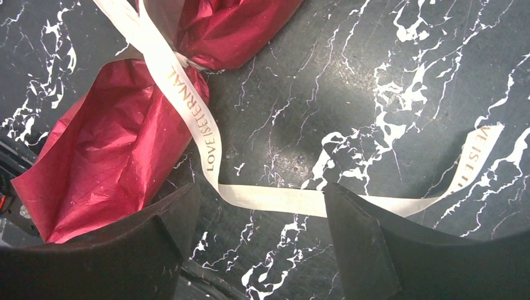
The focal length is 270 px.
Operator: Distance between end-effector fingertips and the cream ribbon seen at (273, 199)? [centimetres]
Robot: The cream ribbon seen at (273, 199) is 13.6 cm away.
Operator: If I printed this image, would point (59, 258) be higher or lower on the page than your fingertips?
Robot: In the image, point (59, 258) appears lower than the fingertips.
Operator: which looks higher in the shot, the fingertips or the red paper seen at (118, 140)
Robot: In the shot, the red paper seen at (118, 140) appears higher than the fingertips.
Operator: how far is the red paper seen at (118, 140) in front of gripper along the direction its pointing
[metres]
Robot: Estimated 0.074 m.
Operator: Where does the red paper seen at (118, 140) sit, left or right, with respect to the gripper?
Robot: The red paper seen at (118, 140)? left.
